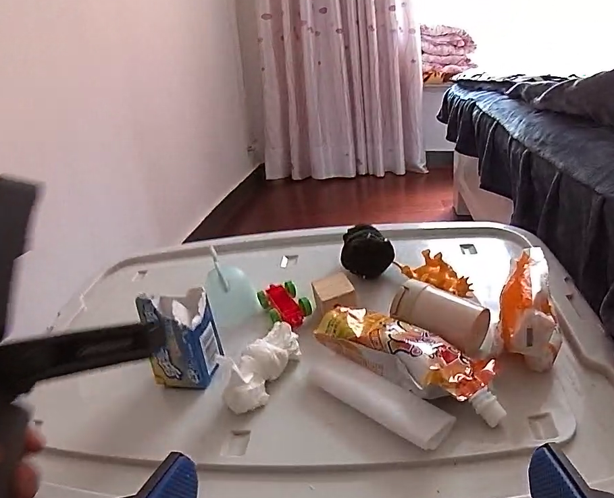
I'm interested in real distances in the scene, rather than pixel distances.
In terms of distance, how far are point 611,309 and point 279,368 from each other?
0.976ft

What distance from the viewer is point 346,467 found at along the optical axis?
0.791 feet

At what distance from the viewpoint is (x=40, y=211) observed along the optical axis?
756mm

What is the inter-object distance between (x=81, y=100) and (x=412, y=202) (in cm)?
130.2

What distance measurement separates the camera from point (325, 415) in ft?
0.95

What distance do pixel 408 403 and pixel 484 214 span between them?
0.92 meters

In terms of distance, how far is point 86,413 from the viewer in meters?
0.33

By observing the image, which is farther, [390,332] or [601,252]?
[601,252]

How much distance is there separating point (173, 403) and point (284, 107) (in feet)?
6.15

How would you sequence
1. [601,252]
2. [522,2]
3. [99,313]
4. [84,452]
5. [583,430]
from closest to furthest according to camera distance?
[583,430] < [84,452] < [601,252] < [99,313] < [522,2]

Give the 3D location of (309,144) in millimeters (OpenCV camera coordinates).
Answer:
(3, -527, 2050)

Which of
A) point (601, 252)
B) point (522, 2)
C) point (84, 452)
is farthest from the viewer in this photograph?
point (522, 2)

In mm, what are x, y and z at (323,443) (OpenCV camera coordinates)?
(10, 133, 265)

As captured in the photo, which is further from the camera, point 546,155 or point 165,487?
point 546,155

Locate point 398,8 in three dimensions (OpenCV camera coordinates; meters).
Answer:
(0.372, -1.166, 1.700)

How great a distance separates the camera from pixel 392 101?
6.199ft

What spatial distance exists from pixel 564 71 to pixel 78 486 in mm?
2642

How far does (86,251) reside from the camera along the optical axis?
0.90 metres

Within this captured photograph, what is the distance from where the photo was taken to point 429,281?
0.39 metres

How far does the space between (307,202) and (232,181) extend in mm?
359

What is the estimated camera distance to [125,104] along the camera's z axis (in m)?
1.05

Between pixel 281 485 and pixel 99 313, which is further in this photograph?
pixel 99 313

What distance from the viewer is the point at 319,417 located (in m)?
0.29
